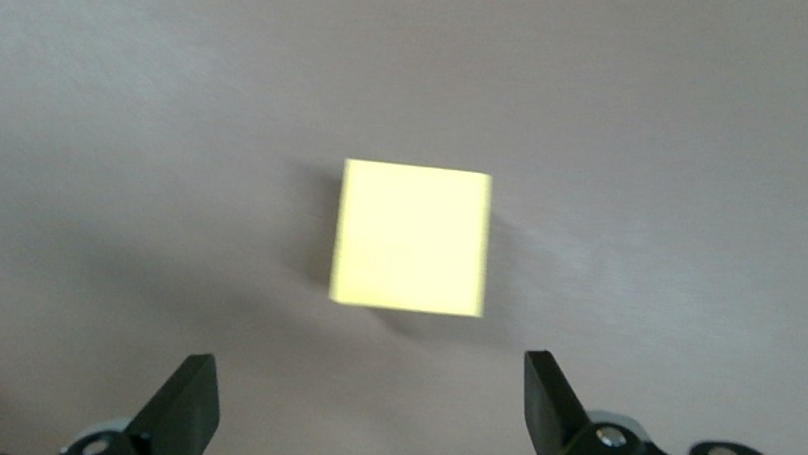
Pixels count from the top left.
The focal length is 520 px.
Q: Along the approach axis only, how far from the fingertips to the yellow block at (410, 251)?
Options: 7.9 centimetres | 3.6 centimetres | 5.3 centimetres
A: 5.3 centimetres
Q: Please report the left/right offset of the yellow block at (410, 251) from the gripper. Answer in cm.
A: 1.3 centimetres right.
